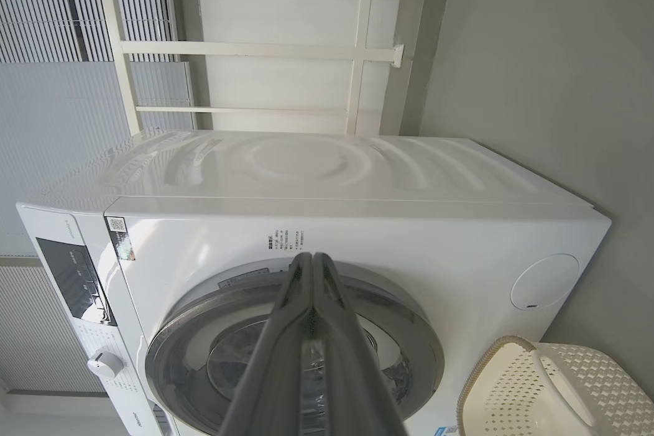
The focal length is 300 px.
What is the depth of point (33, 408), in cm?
175.5
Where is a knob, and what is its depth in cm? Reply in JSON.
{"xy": [103, 363], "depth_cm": 41.0}
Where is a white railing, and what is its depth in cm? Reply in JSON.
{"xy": [357, 54], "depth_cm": 97.1}
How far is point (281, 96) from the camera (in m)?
1.063
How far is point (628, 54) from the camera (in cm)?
38.4
